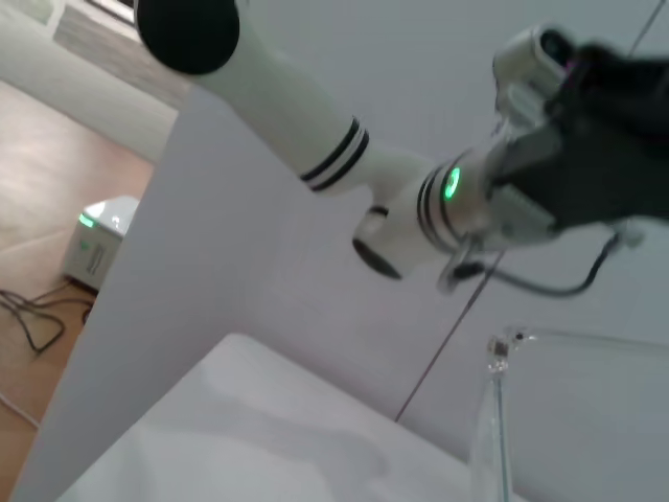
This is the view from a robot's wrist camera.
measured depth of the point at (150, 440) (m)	0.480
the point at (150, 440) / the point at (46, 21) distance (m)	4.767
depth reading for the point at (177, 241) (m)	0.741
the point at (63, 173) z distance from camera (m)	2.882
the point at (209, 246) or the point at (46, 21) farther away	point at (46, 21)
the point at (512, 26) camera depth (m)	0.629
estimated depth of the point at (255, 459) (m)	0.524
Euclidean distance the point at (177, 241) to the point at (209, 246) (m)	0.040
